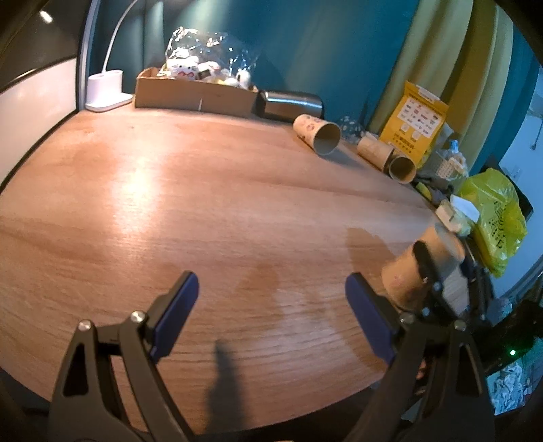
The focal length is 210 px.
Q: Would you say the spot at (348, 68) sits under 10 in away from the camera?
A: No.
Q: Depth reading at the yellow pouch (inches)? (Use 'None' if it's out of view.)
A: In this image, the depth of the yellow pouch is roughly 16.2 in.
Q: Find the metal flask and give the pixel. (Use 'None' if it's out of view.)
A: (292, 104)
